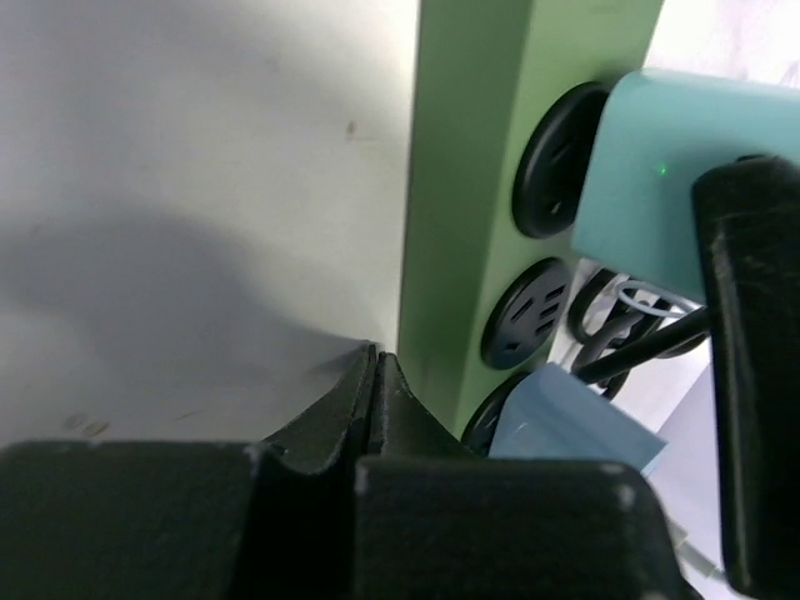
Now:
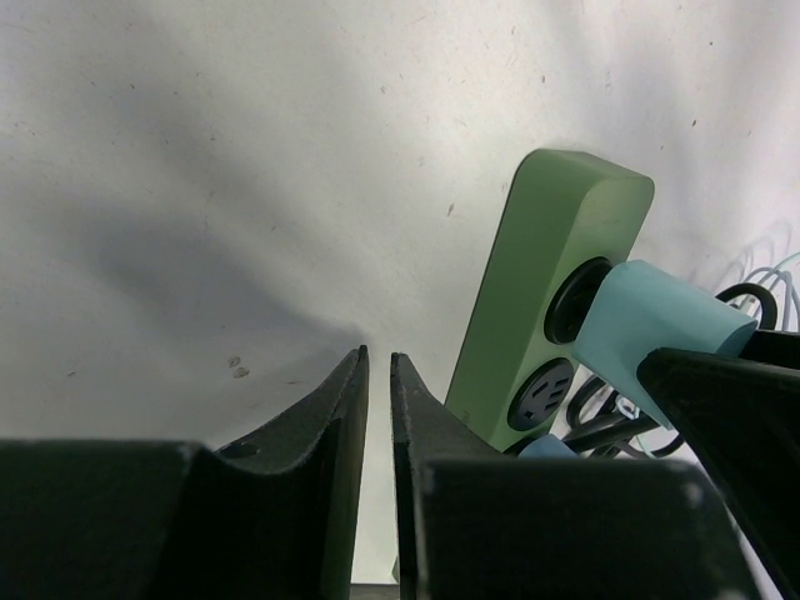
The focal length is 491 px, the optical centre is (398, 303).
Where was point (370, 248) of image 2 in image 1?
[233, 218]
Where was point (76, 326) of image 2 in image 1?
out of view
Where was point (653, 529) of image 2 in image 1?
on the gripper
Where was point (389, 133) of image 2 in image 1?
[188, 32]
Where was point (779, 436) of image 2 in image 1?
out of view
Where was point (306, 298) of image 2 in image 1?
[156, 312]
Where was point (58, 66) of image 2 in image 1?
out of view
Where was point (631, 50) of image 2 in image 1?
out of view
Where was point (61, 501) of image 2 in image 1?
on the gripper
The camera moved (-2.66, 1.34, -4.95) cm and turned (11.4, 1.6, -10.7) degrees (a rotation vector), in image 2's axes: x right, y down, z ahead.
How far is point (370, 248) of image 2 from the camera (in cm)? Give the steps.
Match in image 1: (233, 218)
Lens distortion: small
With the camera's turn undone = (233, 218) rotated by (-11.4, -1.6, 10.7) degrees = (231, 286)
Shift in x = 231 − 370 = -139 px
Pixels from centre = 231 − 398 = -167 px
Depth = (focal length × move right − pixels from centre × move ahead) ÷ shift = (491 × (-2.66) − (-167) × (-4.95)) ÷ (-139) = (-1306.06 − 826.65) ÷ (-139) = -2132.71 ÷ (-139) = 15.3 cm
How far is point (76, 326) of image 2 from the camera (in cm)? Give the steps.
Match in image 1: out of view, so can't triangulate
Estimated depth ≈ 11.3 cm
